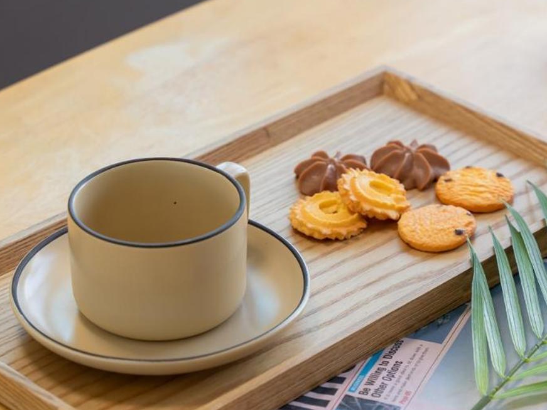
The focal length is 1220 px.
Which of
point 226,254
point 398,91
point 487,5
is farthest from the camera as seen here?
point 487,5

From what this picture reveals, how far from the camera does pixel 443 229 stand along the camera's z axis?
984mm

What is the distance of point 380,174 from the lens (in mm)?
1052

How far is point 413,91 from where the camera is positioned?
3.97ft

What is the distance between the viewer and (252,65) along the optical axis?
131 cm

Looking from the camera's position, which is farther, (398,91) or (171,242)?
(398,91)

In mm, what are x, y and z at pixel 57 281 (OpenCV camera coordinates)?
(-158, 56, 906)

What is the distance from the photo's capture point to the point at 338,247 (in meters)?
1.00

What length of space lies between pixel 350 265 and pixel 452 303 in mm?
88

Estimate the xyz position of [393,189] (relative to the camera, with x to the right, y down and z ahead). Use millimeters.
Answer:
(102, -13, 1032)

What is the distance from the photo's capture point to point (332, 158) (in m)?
1.08

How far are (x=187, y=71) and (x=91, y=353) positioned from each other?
536 mm

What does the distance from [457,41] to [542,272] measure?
0.49 m

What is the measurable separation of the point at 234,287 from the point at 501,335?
0.70ft

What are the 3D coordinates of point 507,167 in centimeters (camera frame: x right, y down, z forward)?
(22, -3, 111)

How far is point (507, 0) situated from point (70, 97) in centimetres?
54

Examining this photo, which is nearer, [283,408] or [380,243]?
[283,408]

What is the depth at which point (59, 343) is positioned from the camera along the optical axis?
830mm

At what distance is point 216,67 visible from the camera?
131 centimetres

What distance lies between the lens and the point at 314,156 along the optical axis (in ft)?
3.53

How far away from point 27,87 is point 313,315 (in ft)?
1.65

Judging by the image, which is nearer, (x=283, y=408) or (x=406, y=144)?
(x=283, y=408)

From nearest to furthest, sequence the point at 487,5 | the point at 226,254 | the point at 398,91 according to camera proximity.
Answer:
the point at 226,254, the point at 398,91, the point at 487,5
